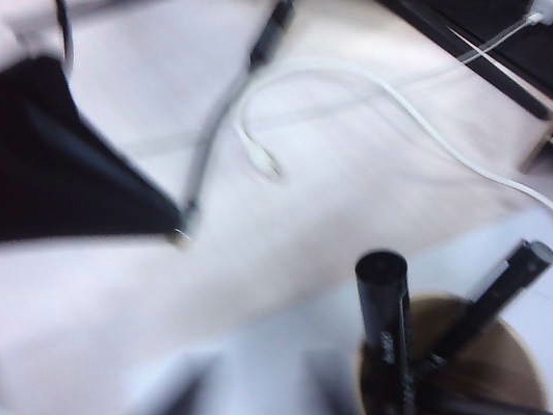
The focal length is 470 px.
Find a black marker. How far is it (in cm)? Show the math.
Pixel: (380, 268)
Endpoints: (366, 339), (409, 336)
Apparent size = √((409 − 366)² + (339 − 336)²) = 43 px
Actual size ≈ 1.6 cm
Depth = focal length × actual size ÷ apparent size = 470 × 1.6 ÷ 43 = 17.5 cm
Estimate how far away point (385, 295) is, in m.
0.160
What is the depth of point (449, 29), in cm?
46.0
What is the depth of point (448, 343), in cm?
20.3
